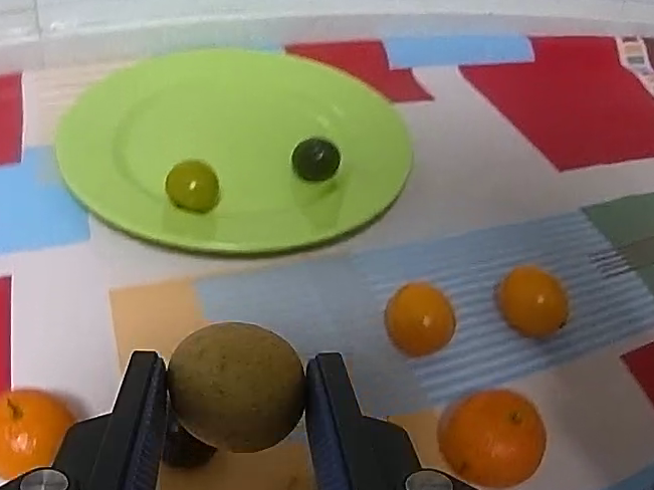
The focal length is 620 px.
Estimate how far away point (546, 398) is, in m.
0.25
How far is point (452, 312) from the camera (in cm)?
26.1
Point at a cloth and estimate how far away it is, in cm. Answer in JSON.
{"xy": [574, 114], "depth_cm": 45.0}
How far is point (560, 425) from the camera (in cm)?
23.7
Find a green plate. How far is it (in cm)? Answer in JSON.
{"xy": [141, 104], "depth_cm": 41.3}
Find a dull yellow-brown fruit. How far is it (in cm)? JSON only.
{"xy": [236, 387], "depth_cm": 11.1}
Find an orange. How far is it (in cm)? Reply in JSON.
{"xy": [24, 433], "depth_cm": 20.0}
